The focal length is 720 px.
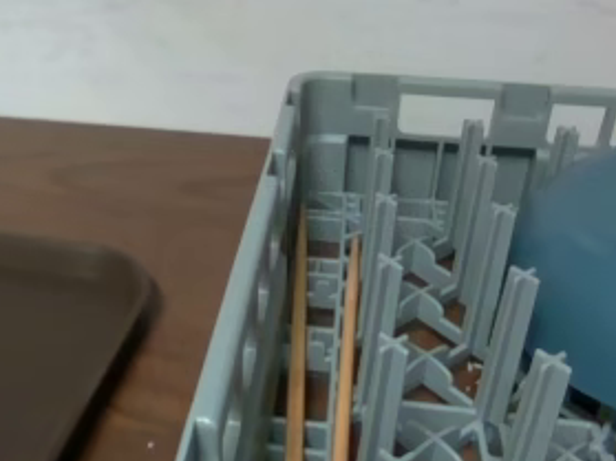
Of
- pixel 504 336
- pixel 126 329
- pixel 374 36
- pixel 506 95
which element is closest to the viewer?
pixel 504 336

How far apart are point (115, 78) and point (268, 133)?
14.2cm

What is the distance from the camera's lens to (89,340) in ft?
1.228

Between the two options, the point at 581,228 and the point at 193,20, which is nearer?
the point at 581,228

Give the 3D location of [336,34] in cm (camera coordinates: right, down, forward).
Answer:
(2.2, -15.8, 58.0)

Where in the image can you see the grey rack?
(230, 420)

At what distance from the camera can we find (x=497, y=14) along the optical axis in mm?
562

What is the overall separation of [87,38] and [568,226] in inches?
17.37

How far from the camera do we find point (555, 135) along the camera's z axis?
477mm

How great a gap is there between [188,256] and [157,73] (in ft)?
0.730

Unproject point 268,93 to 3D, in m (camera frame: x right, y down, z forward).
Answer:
(-0.035, -0.116, 0.609)

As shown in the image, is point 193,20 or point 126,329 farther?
point 193,20

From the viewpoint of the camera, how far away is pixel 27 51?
61.2cm

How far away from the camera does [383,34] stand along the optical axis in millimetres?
577

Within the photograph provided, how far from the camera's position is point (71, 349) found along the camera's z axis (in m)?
0.368

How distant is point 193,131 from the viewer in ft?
2.077

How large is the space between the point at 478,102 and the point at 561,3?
0.352 ft

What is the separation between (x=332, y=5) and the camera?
0.570m
